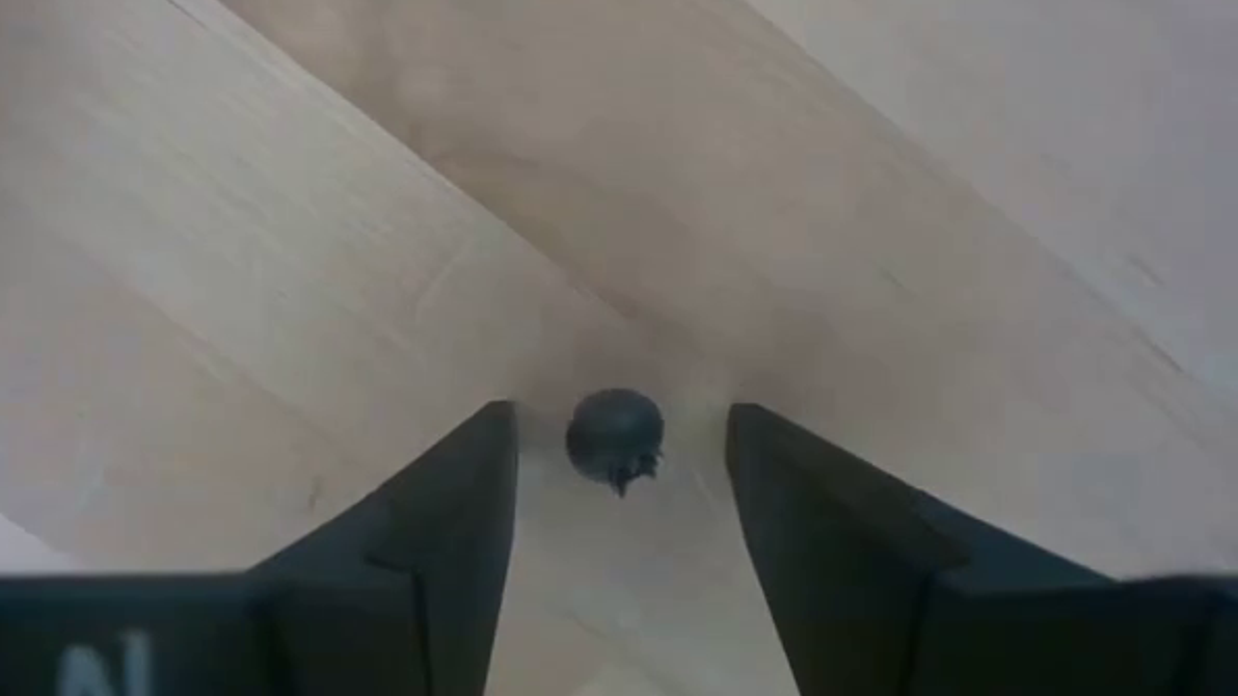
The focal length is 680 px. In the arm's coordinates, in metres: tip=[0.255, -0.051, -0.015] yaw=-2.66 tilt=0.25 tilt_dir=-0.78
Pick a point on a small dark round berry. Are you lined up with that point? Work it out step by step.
Small dark round berry: at (615, 437)
Going straight down, the gripper lands at: (639, 444)
Gap right in the picture ≈ -0.004 m
Gap up in the picture ≈ 0.004 m
Picture right, in the arm's axes = (cos(yaw), sin(yaw)) = (cos(-2.66), sin(-2.66)) = (-0.886, -0.463)
Picture up, in the arm's axes = (-sin(yaw), cos(yaw)) = (0.463, -0.886)
Move = gap right · picture right + gap up · picture up = -0.004 · (-0.886, -0.463) + 0.004 · (0.463, -0.886) = (0.005, -0.002) m
Target = tip + move = (0.255, -0.051) + (0.005, -0.002) = (0.260, -0.053) m
Length of the move = √(0.005² + (-0.002)²) = 0.005 m
Lined up (within 0.02 m)? 0.005 < 0.02, so yes
